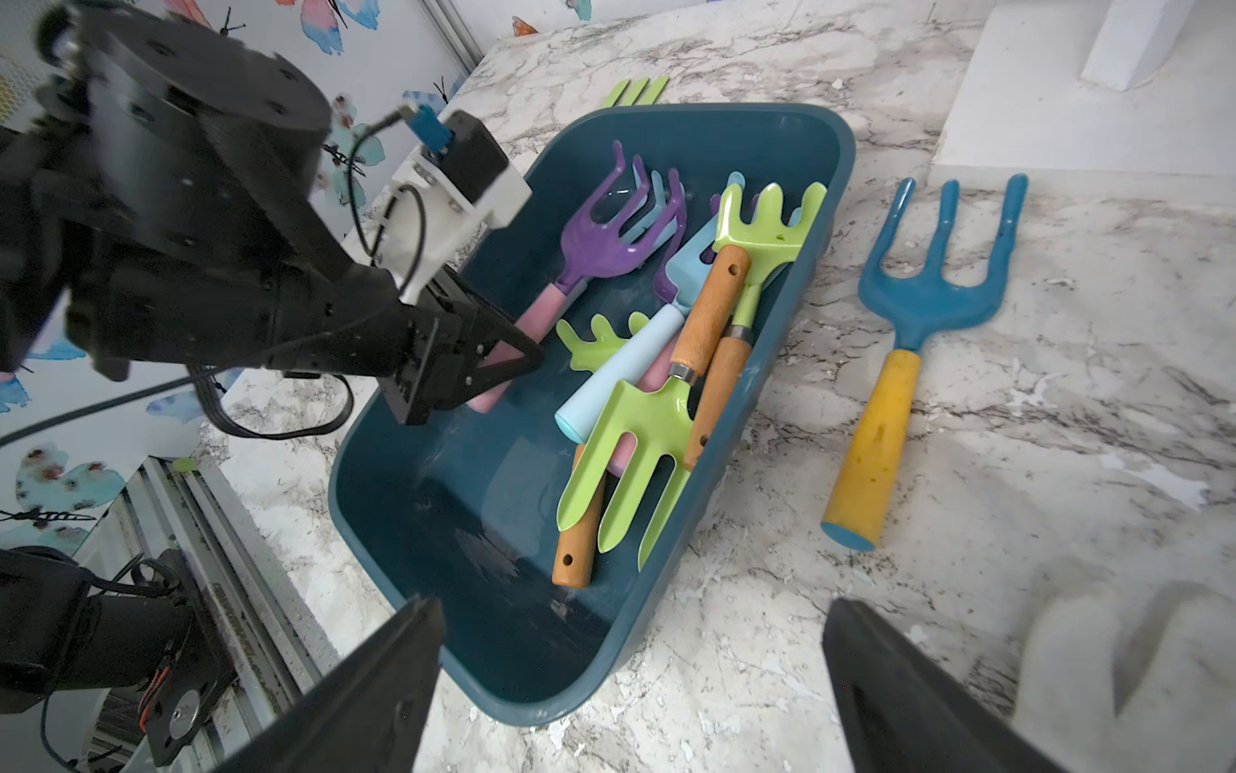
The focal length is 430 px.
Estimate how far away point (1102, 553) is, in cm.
18.3
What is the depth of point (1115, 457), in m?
0.194
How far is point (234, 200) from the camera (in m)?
0.141
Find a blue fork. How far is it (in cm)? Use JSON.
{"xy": [930, 294], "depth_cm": 24.7}
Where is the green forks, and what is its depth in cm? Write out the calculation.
Position in the image: (668, 415)
Edge pixels: (598, 541), (740, 250)
Size in the image = sqrt((740 - 598)**2 + (541 - 250)**2) = 324 px
Actual size ~ 18.3 cm
Depth = focal length * actual size / size in the image = 430 * 18.3 / 324 = 24.3 cm
